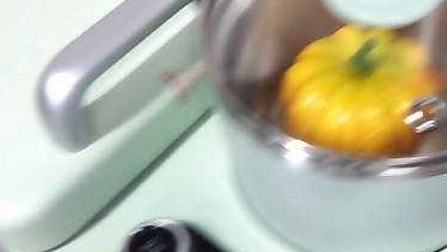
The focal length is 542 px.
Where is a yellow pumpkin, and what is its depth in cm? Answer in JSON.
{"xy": [353, 93], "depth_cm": 26.0}
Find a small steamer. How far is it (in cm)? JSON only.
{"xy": [383, 187], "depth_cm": 21.2}
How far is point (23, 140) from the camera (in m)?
0.285
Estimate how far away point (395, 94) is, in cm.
26.1
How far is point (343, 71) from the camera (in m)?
0.269
